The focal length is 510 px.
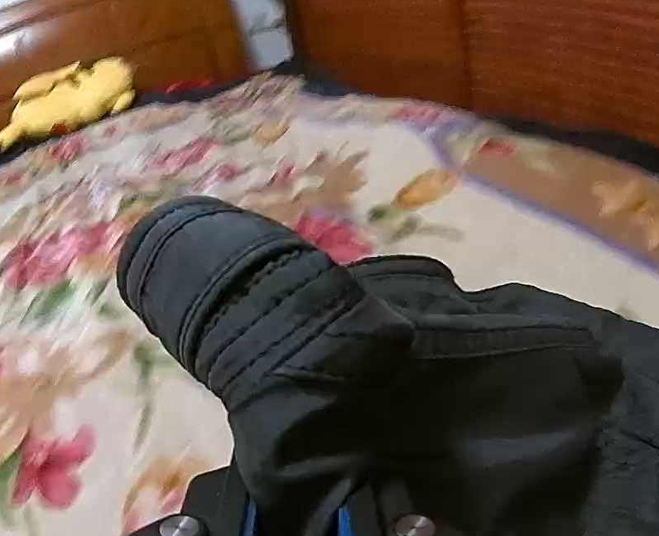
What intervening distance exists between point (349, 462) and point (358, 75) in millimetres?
1305

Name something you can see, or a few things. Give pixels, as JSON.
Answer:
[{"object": "large black garment", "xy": [477, 404]}]

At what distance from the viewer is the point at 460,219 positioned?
0.577m

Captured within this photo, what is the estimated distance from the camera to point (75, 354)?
1.605 ft

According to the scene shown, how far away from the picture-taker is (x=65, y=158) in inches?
45.44

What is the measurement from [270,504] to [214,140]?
40.89 inches

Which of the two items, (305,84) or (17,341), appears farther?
(305,84)

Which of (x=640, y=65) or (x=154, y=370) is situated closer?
(x=154, y=370)

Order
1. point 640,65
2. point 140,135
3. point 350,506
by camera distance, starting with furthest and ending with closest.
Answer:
point 140,135 → point 640,65 → point 350,506

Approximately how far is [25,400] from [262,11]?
65.96 inches

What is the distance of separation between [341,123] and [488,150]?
299 millimetres

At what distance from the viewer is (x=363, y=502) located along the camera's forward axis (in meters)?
0.088

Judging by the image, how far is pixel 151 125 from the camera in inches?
48.74

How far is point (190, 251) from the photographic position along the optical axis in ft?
0.355

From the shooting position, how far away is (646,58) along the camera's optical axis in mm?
591

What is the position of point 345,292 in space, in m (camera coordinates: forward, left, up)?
(0.104, -0.003, -0.005)

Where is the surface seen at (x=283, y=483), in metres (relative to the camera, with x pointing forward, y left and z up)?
(0.089, 0.008, -0.040)

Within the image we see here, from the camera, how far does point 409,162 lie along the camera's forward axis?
0.684 meters
